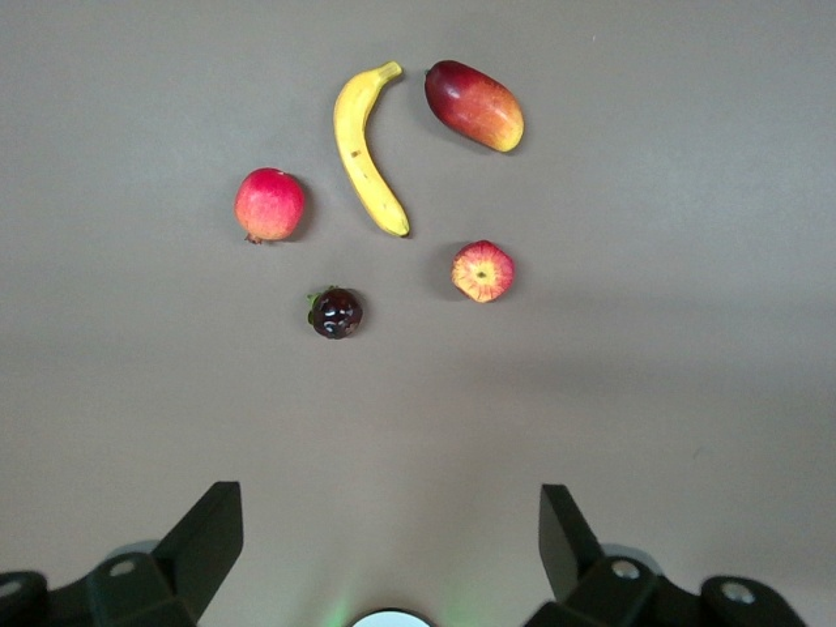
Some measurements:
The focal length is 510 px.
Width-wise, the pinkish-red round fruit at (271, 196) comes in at 8 centimeters.
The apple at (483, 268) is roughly 7 centimeters across.
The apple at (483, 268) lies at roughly 56 centimeters from the camera.
